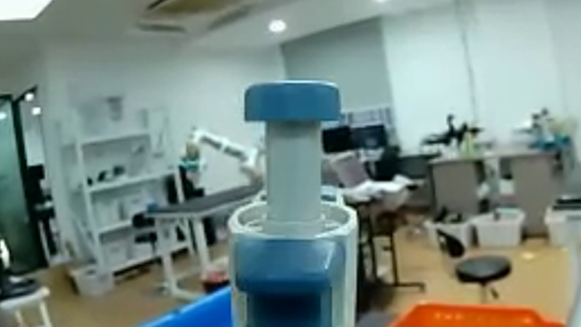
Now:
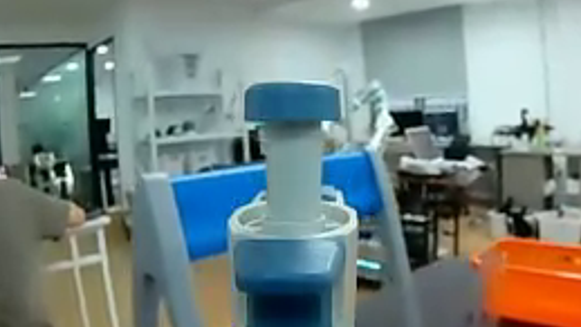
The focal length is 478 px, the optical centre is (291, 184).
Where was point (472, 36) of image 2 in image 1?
[392, 47]
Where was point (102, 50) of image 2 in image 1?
[28, 97]
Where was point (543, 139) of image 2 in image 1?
[473, 143]
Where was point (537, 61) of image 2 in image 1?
[460, 64]
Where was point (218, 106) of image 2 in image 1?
[146, 146]
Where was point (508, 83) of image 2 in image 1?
[433, 89]
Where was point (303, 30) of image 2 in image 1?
[224, 59]
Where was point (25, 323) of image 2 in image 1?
out of view
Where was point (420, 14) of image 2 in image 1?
[338, 30]
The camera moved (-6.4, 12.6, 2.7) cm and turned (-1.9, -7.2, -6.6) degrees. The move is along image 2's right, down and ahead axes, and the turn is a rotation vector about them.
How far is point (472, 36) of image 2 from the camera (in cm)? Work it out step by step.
In image 1: (392, 47)
Lens distortion: too large to triangulate
Depth by eye ≈ 540.2 cm
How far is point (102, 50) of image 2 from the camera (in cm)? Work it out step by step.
In image 1: (28, 97)
Lens distortion: too large to triangulate
Depth by eye ≈ 559.2 cm
